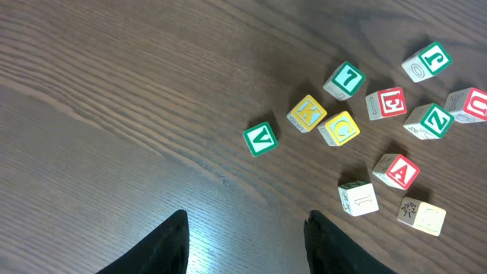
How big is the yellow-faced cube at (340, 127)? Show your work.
Physical span ≈ 3.8 cm
Opposite edges: (324, 138), (353, 120)
Apparent span = sqrt((353 - 324)^2 + (138 - 120)^2) = 34 px
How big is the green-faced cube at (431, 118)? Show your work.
Physical span ≈ 4.1 cm
Opposite edges: (417, 137), (440, 107)
Apparent span = sqrt((440 - 417)^2 + (137 - 107)^2) = 38 px
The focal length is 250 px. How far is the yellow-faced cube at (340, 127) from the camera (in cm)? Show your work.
Distance from the camera = focal length * physical span / apparent span = 250 * 3.8 / 34 = 27.9 cm
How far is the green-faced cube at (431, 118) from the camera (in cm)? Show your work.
Distance from the camera = focal length * physical span / apparent span = 250 * 4.1 / 38 = 27.0 cm
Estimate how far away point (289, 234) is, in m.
0.295
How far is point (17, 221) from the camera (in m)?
0.293
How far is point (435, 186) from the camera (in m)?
0.298
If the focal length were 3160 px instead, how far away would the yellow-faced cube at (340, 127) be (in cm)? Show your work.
Distance from the camera = focal length * physical span / apparent span = 3160 * 3.8 / 34 = 353.2 cm
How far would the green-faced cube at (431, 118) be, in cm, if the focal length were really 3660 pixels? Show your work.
Distance from the camera = focal length * physical span / apparent span = 3660 * 4.1 / 38 = 394.9 cm
